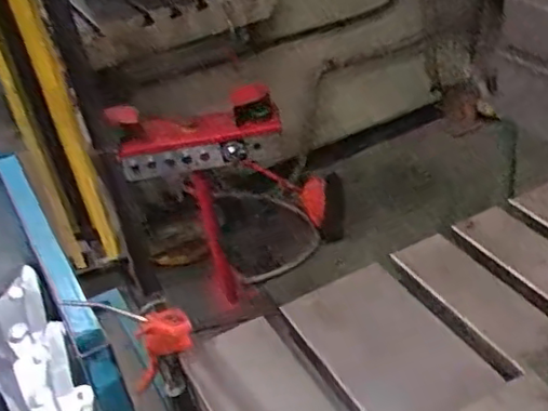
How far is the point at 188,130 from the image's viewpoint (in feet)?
5.703

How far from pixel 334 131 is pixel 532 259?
1.560 meters

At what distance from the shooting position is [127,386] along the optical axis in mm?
858

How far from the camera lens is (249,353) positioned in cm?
80.0

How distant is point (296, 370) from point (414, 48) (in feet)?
5.597

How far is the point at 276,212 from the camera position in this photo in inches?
96.88

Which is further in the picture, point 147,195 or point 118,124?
point 147,195

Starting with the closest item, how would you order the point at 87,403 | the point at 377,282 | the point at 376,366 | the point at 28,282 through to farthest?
the point at 376,366
the point at 377,282
the point at 87,403
the point at 28,282

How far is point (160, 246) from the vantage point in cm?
224.2

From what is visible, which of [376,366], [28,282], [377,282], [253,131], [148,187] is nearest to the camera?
[376,366]

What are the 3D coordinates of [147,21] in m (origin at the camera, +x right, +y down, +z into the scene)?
(-0.339, -0.495, 1.887)

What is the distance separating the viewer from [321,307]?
33.07 inches

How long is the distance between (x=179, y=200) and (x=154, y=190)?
3.49 inches

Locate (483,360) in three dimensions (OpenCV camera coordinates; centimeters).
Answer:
(22.9, 16.9, 75.3)

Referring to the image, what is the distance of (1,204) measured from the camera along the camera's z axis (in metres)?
1.226

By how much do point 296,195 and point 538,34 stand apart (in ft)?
7.300

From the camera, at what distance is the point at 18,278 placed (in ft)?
4.209

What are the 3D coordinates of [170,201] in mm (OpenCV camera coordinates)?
(-334, -12, 2255)

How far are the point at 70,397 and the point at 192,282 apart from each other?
1119mm

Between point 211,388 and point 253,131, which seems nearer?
point 211,388

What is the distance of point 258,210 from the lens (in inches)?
95.13

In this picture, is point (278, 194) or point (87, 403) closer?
point (87, 403)

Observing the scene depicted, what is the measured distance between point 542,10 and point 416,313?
24.42 inches
